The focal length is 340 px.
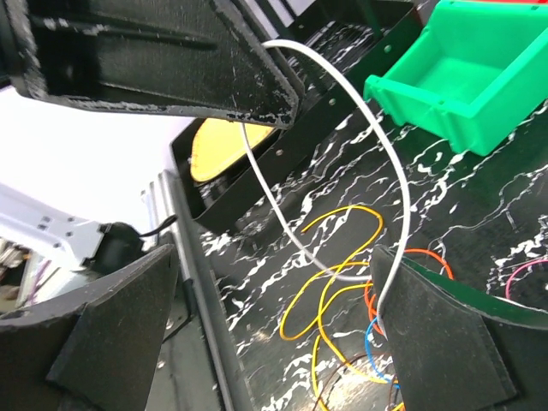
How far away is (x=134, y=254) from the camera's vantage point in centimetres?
49.8

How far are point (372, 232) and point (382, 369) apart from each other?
0.139 metres

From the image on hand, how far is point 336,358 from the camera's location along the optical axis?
329 millimetres

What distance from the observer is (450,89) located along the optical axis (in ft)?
1.313

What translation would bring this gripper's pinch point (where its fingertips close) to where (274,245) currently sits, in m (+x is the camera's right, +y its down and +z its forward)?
(-0.002, 0.029, 0.302)

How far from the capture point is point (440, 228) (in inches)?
12.97

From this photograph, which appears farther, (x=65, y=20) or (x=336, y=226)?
(x=336, y=226)

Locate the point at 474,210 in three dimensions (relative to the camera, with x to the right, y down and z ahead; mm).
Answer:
(189, 1, 318)

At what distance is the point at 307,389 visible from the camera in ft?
1.084

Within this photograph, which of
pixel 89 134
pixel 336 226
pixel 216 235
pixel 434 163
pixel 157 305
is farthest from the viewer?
pixel 89 134

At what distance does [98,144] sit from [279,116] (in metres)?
0.680

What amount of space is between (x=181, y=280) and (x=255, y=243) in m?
0.147

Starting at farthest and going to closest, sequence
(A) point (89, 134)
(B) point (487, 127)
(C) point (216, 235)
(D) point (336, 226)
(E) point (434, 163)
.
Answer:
(A) point (89, 134) → (C) point (216, 235) → (D) point (336, 226) → (E) point (434, 163) → (B) point (487, 127)

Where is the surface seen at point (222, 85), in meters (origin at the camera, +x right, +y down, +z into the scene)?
(-0.018, -0.041, 0.111)

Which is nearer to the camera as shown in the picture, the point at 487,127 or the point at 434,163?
the point at 487,127

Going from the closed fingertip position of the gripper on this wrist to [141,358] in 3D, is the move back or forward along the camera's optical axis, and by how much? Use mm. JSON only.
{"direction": "back", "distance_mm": 43}

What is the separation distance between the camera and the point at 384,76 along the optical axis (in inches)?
16.41

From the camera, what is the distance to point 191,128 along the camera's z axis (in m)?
0.661

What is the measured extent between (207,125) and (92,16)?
558 millimetres

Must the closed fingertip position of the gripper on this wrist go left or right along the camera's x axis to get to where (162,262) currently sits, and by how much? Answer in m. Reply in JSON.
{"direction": "left", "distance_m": 0.041}

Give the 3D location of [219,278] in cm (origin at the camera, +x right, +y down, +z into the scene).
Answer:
(-8.3, 10.0, 48.4)

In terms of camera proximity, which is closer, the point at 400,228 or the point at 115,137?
the point at 400,228

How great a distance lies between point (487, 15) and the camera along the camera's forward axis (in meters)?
0.326

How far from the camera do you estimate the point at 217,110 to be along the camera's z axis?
0.383 feet

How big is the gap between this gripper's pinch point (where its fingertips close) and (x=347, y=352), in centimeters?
22.4

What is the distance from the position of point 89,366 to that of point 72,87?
8.4 centimetres

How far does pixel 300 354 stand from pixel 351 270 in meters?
0.105
